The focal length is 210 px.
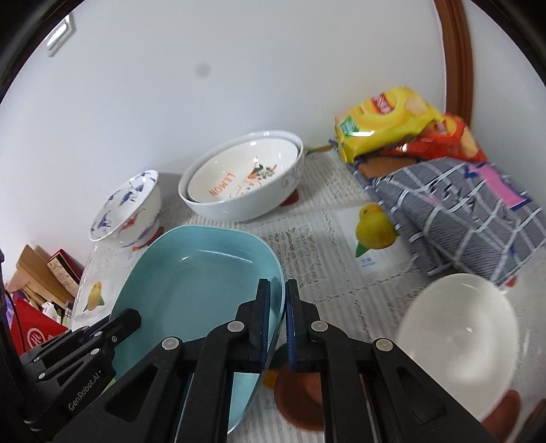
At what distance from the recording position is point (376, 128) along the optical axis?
26.2 centimetres

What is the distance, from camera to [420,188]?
0.204 metres

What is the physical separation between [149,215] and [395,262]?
35.3cm

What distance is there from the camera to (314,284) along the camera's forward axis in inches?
8.26

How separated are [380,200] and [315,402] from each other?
0.236 metres

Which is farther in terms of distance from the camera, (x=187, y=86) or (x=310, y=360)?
(x=187, y=86)

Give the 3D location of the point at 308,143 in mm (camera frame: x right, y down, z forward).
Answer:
(62, -178, 391)

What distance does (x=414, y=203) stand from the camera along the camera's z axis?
0.179m

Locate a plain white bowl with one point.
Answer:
(461, 344)

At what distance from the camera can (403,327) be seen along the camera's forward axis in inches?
4.24

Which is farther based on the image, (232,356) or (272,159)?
(272,159)

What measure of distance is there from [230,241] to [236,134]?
0.943ft

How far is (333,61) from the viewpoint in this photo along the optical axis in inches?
10.87

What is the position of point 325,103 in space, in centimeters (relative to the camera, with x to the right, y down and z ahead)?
(9.1, -24.4, 33.8)

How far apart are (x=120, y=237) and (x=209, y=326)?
0.243m

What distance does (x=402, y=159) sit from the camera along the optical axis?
11.70 inches

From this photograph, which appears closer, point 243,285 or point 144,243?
point 243,285

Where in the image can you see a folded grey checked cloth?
(461,211)

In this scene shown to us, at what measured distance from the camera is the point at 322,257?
228mm
